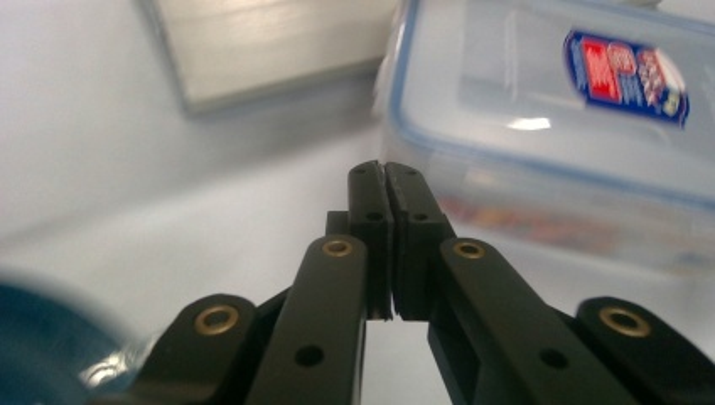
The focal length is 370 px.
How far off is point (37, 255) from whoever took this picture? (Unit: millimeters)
Around 163 mm.

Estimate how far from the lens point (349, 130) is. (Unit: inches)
Maybe 8.6 in.

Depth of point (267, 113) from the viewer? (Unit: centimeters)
It's about 21.6 cm away.

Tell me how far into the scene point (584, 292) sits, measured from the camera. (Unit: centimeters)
Its depth is about 18.5 cm.

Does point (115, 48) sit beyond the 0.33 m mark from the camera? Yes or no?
No

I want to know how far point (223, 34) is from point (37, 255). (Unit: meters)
It comes to 0.157 m.

